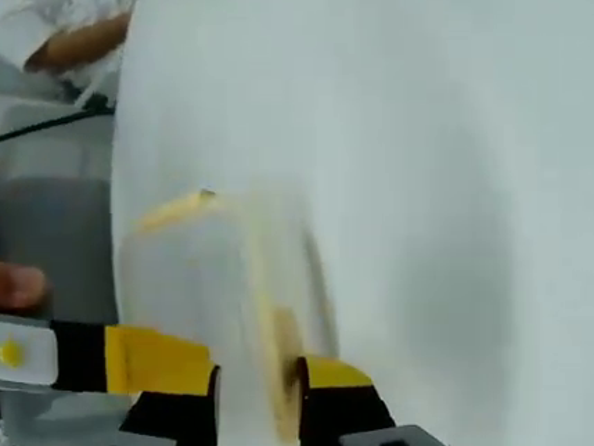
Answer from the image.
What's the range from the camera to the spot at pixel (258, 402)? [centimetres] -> 19.1 centimetres
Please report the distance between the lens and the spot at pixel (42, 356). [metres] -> 0.058 metres
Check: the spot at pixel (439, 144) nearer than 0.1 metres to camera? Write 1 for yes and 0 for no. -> 0
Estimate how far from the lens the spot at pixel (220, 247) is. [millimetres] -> 216 millimetres
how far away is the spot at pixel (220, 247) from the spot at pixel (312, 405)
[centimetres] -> 15.8 centimetres
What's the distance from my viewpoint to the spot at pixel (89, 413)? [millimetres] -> 219 millimetres
